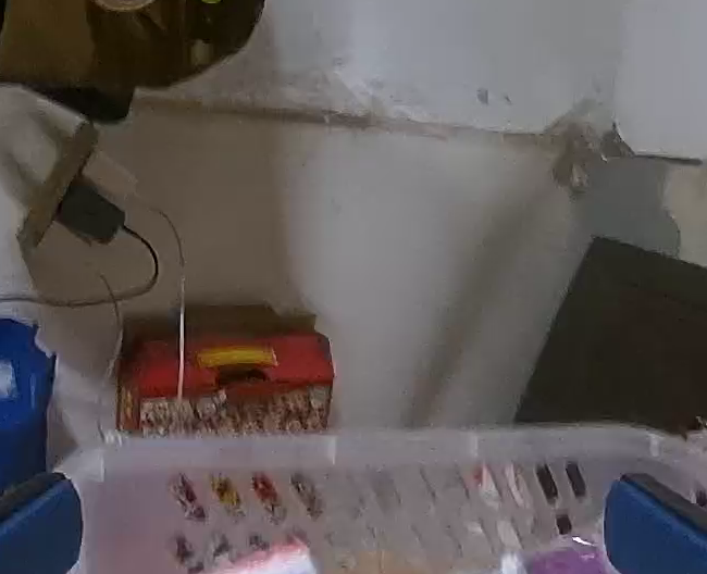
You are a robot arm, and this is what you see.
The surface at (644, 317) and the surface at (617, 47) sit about 18.0 inches from each other.
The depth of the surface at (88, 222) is 31.8 inches.
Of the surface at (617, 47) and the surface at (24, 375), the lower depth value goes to the surface at (24, 375).
